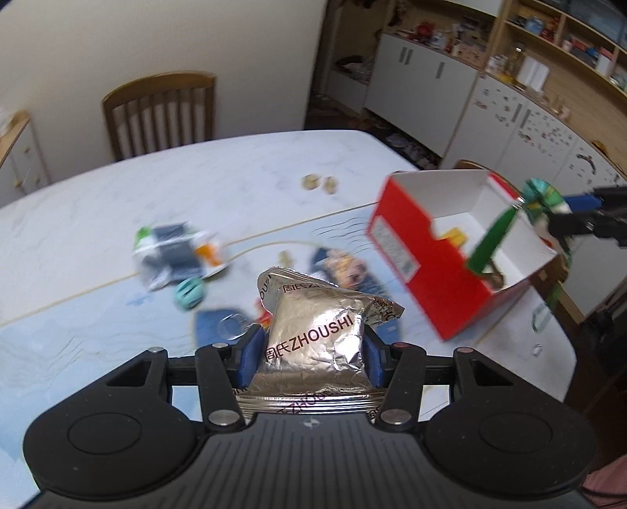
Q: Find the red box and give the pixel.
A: 412,251
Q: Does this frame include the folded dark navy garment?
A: No
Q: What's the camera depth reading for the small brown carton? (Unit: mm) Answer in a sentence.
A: I can't spot any small brown carton.
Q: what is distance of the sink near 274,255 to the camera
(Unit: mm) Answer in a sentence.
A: This image doesn't seem to have a sink in it.
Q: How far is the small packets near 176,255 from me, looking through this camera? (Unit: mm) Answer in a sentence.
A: The small packets near 176,255 has a depth from the camera of 316 millimeters.
